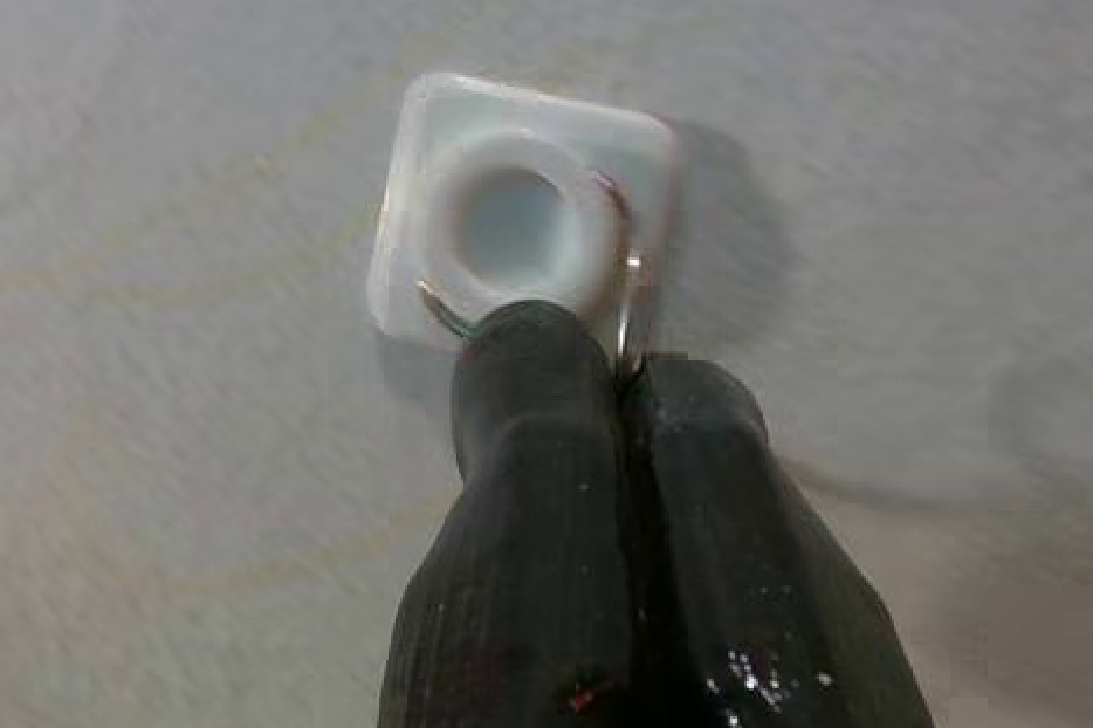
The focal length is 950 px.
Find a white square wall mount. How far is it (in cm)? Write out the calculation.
Pixel: (525, 195)
Edge pixels: (385, 198), (661, 253)
Apparent size = √((661 - 385)² + (253 - 198)²) = 281 px
Actual size ≈ 4.4 cm
Distance = focal length × actual size / apparent size = 950 × 4.4 / 281 = 14.9 cm
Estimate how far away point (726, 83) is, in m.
0.143
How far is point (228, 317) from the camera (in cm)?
16.2
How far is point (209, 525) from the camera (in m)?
0.167
